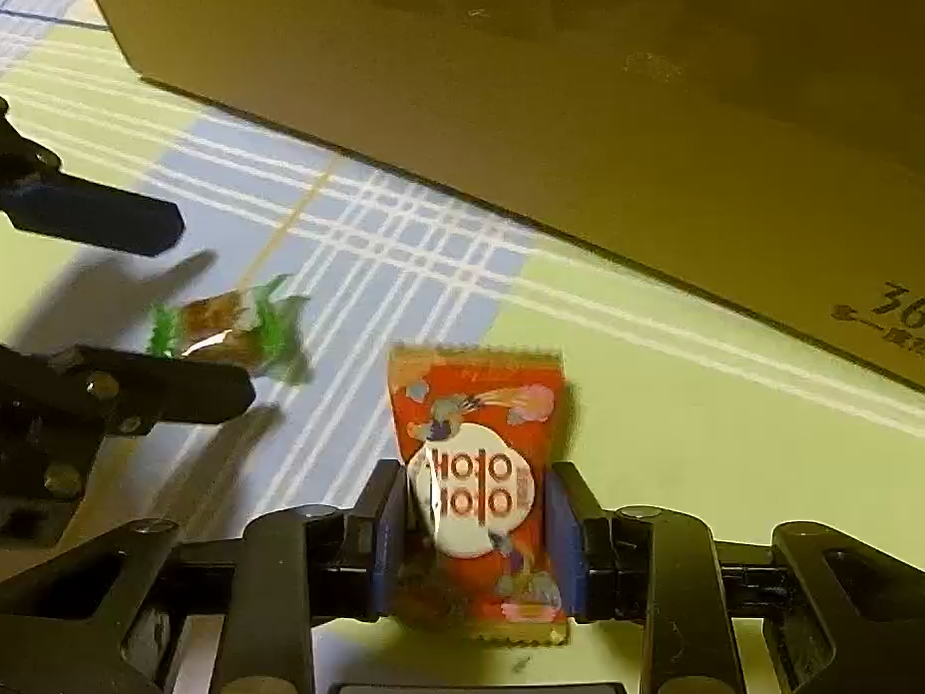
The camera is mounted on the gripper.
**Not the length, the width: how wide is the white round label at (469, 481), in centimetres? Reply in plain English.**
The real-world width of the white round label at (469, 481) is close to 2.3 centimetres.

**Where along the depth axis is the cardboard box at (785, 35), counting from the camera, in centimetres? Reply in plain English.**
In this image, the depth of the cardboard box at (785, 35) is roughly 12.1 centimetres.

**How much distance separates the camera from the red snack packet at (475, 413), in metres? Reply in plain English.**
Seen from the camera, the red snack packet at (475, 413) lies at a depth of 0.149 metres.

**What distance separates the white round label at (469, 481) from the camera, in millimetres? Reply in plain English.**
From the lens, the white round label at (469, 481) is about 140 millimetres away.

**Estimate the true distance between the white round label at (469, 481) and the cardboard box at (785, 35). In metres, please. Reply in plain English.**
A string stretched from the white round label at (469, 481) to the cardboard box at (785, 35) would measure 0.102 metres.

